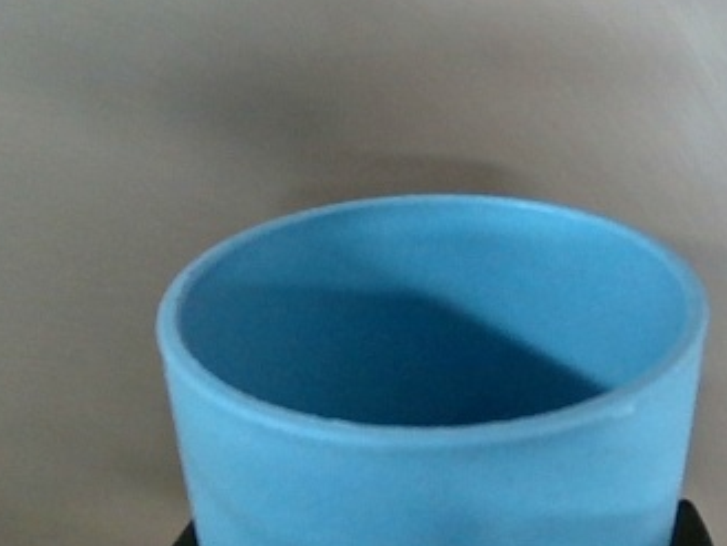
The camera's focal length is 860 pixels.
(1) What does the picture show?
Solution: A light blue cup, seen from above at an angle, in front of a blurry grey-brown surface, with small dark parts at the bottom on either side of it.
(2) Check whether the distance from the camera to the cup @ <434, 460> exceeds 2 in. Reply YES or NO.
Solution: YES.
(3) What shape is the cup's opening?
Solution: Round
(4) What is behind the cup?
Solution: A blurry grey-brown surface
